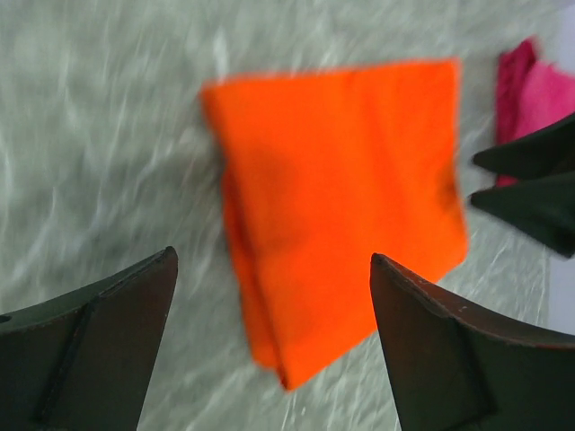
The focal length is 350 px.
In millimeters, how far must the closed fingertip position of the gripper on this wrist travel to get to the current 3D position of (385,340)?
55

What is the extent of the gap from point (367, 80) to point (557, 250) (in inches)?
7.57

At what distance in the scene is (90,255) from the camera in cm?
18.4

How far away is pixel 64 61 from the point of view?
0.172 m

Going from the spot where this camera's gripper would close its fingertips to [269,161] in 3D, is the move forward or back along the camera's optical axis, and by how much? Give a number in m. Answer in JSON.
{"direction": "forward", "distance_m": 0.068}

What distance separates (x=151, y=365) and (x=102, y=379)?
34mm

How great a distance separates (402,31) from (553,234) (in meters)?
0.222

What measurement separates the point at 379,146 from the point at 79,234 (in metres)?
0.216

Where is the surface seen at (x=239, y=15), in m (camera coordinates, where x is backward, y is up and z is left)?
(-0.228, 0.132, 0.031)

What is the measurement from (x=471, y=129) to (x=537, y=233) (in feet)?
0.656

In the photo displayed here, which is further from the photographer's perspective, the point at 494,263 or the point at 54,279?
the point at 494,263

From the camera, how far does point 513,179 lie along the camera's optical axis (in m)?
0.327

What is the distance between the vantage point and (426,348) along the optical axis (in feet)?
0.292

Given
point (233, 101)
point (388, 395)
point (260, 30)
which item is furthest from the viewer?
point (388, 395)

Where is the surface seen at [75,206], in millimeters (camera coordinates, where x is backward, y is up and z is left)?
(-179, 6, 108)

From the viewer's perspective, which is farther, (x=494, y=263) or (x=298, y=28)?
(x=494, y=263)

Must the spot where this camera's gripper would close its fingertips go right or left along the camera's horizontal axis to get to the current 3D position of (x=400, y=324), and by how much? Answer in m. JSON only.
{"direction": "right", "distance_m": 0.042}

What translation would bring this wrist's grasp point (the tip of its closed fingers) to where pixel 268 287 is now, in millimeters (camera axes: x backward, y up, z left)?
(-73, -27, 6)

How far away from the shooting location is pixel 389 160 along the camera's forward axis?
28.5 centimetres

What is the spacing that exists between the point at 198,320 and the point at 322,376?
0.427 feet

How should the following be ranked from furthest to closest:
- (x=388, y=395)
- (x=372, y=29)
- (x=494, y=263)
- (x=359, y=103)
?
1. (x=494, y=263)
2. (x=388, y=395)
3. (x=372, y=29)
4. (x=359, y=103)

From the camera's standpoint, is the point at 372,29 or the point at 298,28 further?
the point at 372,29

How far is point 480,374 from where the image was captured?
64 mm

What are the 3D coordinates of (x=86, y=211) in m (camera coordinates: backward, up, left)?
(-0.182, 0.003, 0.104)

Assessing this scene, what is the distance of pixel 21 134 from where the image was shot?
0.163 meters

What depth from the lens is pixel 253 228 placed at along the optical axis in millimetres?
211

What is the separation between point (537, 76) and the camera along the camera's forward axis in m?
0.450
